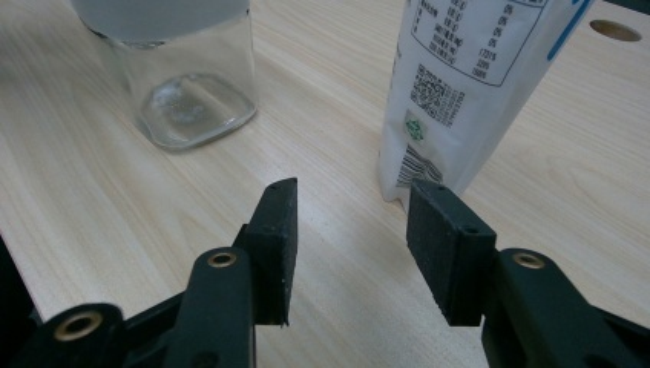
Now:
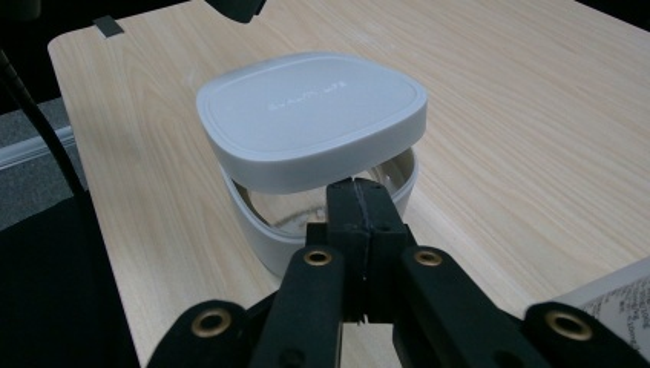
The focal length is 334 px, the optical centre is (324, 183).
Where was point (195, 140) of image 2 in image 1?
[63, 37]
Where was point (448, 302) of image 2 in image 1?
on the gripper
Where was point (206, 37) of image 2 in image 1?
out of view
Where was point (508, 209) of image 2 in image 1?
[376, 67]
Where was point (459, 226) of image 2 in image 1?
[332, 79]
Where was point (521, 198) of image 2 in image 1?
[388, 60]
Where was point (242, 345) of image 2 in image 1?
on the gripper
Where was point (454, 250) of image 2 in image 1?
[327, 95]
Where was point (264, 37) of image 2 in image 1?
out of view
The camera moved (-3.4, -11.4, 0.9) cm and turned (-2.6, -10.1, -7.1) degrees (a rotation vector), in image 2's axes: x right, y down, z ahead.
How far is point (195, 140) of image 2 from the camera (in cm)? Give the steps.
Match in image 1: (63, 37)
Lens distortion: small
With the camera's turn undone = (63, 37) rotated by (2.6, 10.1, 7.1) degrees = (161, 10)
Disparity in y = 10 - 140 = -130 px
Pixels from centre = 10 - 183 = -173 px
Depth = (focal length · move down - pixels from centre · move ahead) / disparity = (334 · (-11.4) - (-173) · 0.9) / (-130) = (-3807.6 - (-155.7)) / (-130) = -3651.9 / (-130) = 28.1 cm
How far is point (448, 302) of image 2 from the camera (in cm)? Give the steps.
Match in image 1: it moves with the camera, so can't triangulate
Depth by eye ≈ 5.8 cm
